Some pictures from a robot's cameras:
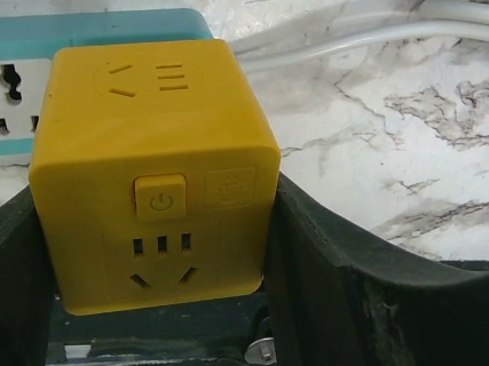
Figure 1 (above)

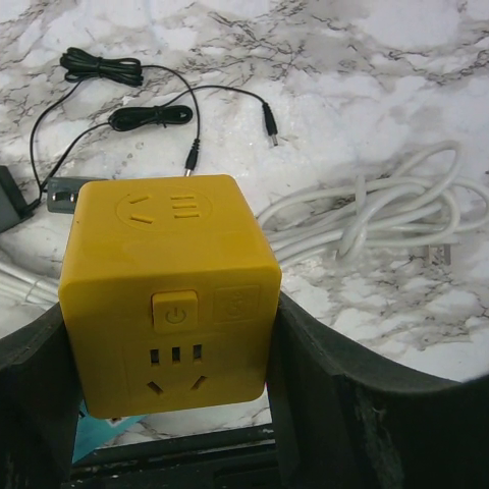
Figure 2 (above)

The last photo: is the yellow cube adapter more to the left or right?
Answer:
left
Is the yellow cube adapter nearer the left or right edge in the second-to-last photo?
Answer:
left
